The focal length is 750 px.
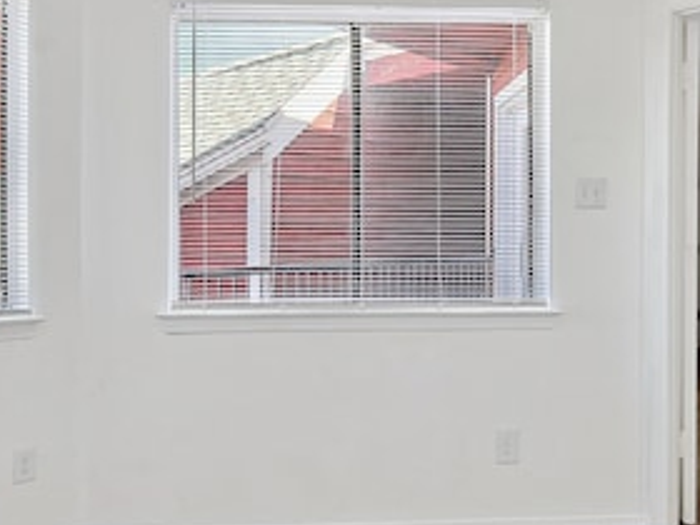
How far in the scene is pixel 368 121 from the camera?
290 centimetres

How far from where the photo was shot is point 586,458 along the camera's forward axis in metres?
2.96

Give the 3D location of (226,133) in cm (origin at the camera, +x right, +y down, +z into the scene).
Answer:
(-48, -49, 285)

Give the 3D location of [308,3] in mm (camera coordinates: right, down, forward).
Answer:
(-159, -971, 2824)

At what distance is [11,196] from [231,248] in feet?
2.63

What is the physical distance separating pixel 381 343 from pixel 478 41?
123 centimetres

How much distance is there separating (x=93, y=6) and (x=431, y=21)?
1270 millimetres

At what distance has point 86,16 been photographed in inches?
109

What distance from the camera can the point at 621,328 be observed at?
2.97 metres

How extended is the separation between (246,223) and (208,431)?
802mm

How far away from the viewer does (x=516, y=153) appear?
116 inches

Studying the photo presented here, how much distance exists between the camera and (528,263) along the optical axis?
2968mm

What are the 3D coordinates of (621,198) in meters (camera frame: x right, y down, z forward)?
(1.06, -0.25, 2.96)

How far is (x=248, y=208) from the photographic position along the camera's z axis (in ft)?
9.41

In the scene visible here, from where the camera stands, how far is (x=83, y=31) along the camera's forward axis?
2.76 meters

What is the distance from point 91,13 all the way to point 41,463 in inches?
65.4

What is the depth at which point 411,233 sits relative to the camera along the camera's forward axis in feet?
9.62

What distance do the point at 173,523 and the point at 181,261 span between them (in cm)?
99
